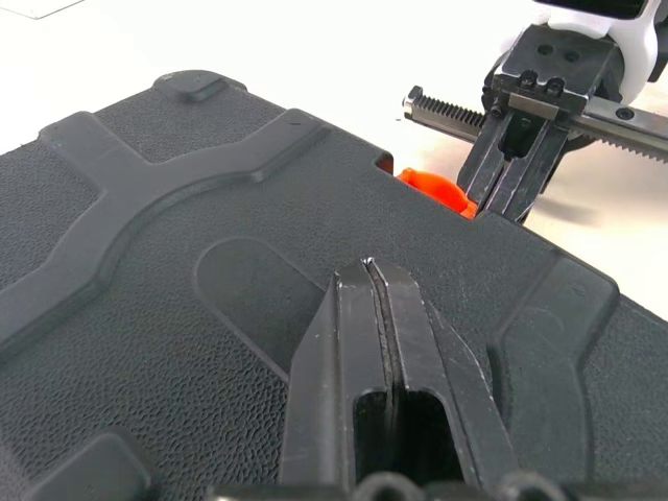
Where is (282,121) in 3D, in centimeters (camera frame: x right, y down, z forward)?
(-2.0, -5.1, 16.1)

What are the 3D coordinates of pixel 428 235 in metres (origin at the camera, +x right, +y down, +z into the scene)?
(0.029, -0.005, 0.128)

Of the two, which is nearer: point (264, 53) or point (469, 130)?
point (469, 130)

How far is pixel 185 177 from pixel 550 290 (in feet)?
0.392

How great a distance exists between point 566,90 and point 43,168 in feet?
0.620

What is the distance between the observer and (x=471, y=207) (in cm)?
14.2

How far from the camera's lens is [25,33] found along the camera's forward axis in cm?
29.9

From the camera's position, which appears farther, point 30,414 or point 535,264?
point 535,264

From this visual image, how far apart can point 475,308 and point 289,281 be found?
2.02 inches

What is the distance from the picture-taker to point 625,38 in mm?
154

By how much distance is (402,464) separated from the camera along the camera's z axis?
0.061 metres

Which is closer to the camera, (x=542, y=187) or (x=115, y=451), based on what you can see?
(x=115, y=451)

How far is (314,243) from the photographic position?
12.5 centimetres

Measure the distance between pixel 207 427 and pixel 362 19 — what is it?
32.5cm

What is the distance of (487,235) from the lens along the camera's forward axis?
129 millimetres

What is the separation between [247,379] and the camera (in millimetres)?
97

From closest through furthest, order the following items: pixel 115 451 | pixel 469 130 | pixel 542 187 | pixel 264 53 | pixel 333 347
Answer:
1. pixel 333 347
2. pixel 115 451
3. pixel 542 187
4. pixel 469 130
5. pixel 264 53

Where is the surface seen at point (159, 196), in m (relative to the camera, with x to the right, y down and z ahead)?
(-0.057, -0.018, 0.134)

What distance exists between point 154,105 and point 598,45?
0.175 meters

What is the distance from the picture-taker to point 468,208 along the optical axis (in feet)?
0.460

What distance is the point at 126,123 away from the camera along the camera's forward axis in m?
0.163

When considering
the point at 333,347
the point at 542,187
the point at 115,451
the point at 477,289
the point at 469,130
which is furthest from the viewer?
the point at 469,130

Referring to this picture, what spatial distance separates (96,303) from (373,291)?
79mm
